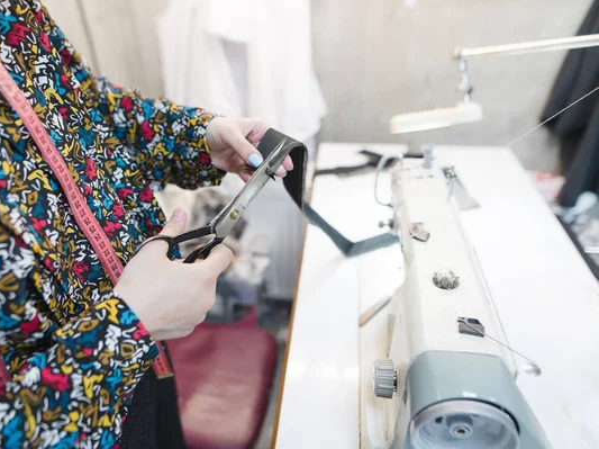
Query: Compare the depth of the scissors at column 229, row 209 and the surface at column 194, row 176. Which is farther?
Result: That would be the surface at column 194, row 176.
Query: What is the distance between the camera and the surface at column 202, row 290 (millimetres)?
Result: It's roughly 472mm from the lens.
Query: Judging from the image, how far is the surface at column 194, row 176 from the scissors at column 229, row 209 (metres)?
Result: My estimate is 0.201m.
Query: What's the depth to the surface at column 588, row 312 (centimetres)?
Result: About 71.1cm.
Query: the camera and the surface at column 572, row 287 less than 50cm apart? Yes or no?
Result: no
